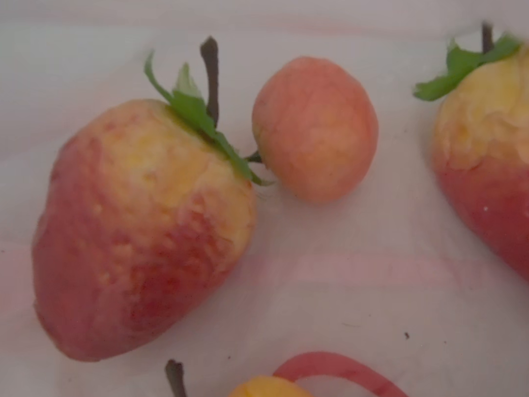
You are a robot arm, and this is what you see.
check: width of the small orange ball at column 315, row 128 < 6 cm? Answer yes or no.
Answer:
Yes.
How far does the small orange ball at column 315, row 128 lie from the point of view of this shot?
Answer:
9.5 cm.
